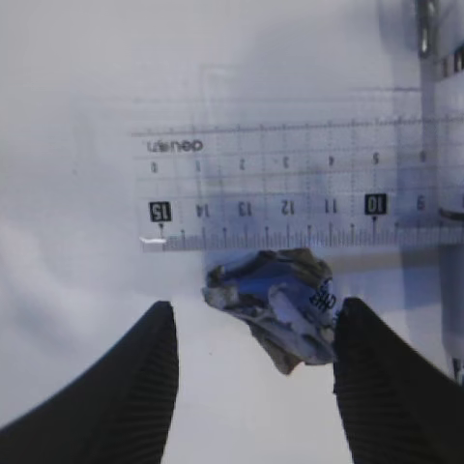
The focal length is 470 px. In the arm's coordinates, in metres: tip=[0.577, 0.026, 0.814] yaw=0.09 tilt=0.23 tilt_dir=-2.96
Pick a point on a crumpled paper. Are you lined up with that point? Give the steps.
Crumpled paper: at (275, 304)
Spot straight below the gripper: (252, 312)
Gap right in the picture: about 0.006 m
Gap up in the picture: about 0.003 m
Picture right, in the arm's axes = (cos(yaw), sin(yaw)) = (cos(0.09), sin(0.09)) = (0.996, 0.090)
Picture up, in the arm's axes = (-sin(yaw), cos(yaw)) = (-0.090, 0.996)
Move = gap right * picture right + gap up * picture up = 0.006 * (0.996, 0.090) + 0.003 * (-0.090, 0.996) = (0.006, 0.004) m
Target = tip + move = (0.577, 0.026) + (0.006, 0.004) = (0.583, 0.030) m
Distance to move = sqrt(0.006^2 + 0.004^2) = 0.007 m
Lined up (within 0.02 m)? 0.007 < 0.02, so yes
